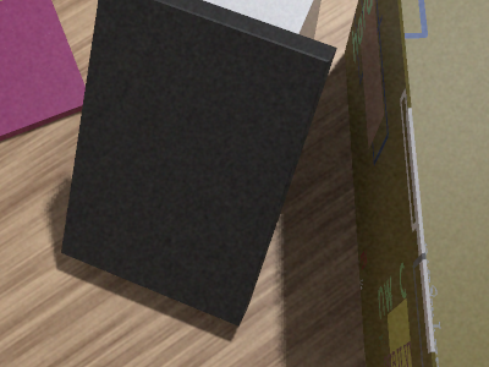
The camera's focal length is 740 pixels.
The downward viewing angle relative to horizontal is 70 degrees.
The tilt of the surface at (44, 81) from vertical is 90 degrees.
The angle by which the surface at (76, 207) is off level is 50 degrees.
